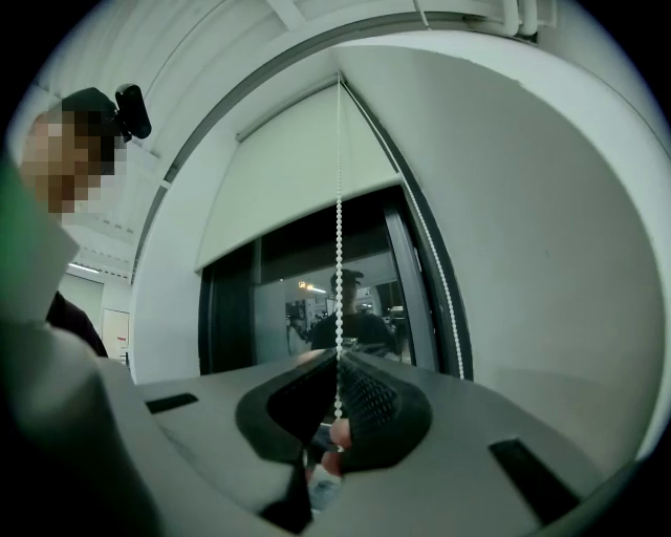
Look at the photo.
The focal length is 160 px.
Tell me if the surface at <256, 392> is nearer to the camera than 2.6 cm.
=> no
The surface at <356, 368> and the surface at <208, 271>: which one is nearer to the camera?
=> the surface at <356, 368>
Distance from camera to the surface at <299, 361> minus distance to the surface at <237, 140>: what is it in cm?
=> -71.6 cm
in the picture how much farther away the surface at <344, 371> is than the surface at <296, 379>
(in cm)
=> 2.7 cm
